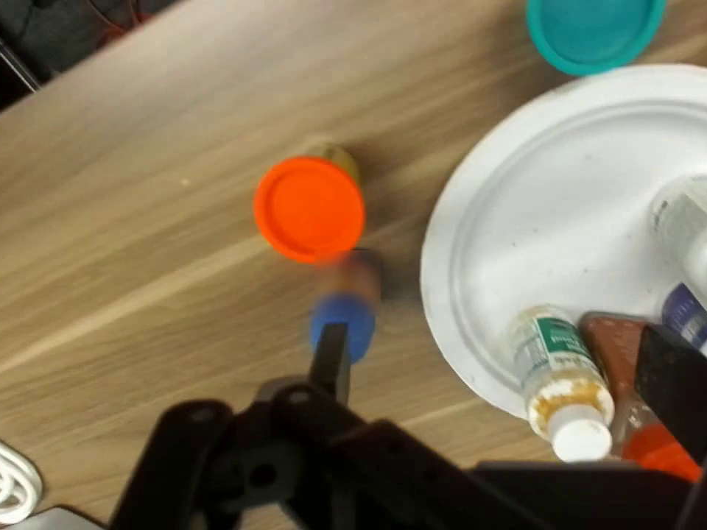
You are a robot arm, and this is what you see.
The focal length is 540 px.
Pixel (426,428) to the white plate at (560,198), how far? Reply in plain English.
~7.3 inches
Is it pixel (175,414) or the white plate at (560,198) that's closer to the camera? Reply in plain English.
I'd say pixel (175,414).
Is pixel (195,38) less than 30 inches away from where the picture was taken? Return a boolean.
true
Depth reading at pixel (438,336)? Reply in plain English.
Maybe 12.3 inches.
